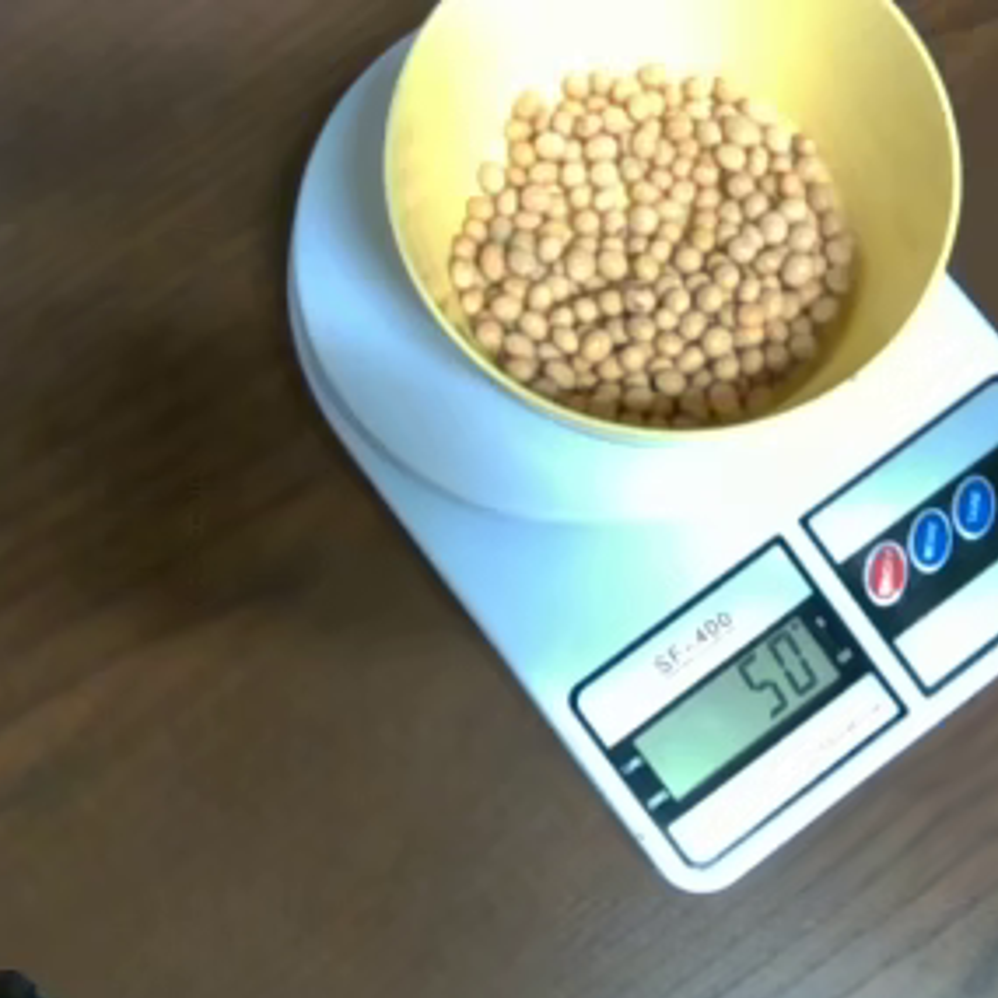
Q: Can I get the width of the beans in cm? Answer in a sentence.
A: The beans have a width of 9.2 centimetres.
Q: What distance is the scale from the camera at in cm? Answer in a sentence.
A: Looking through the camera, the scale is about 28.3 centimetres away.
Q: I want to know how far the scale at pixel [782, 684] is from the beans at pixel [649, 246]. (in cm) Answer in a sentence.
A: distance from the scale to the beans is roughly 11.0 centimetres
